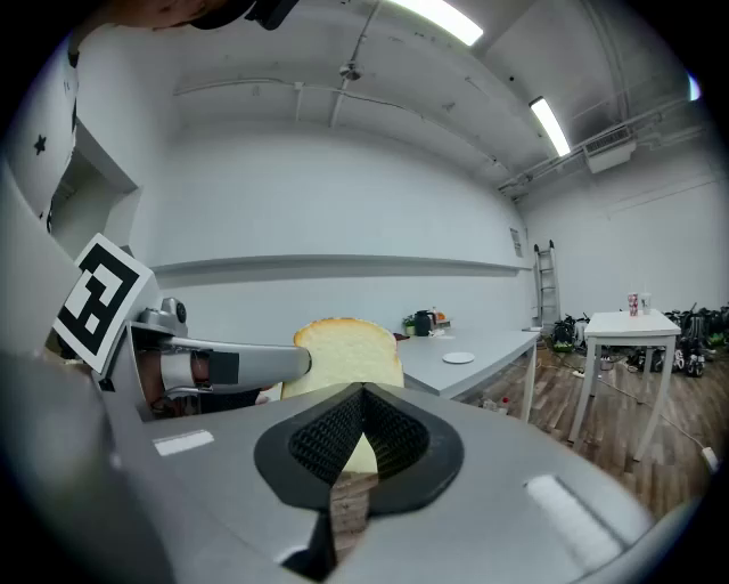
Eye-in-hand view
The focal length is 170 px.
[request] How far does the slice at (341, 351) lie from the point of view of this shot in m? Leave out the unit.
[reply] 0.15
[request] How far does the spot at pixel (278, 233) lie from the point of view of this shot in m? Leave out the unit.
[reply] 1.19
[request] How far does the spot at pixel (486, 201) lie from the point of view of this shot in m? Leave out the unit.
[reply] 2.31
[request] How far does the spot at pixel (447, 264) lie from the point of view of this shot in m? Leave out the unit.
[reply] 1.92
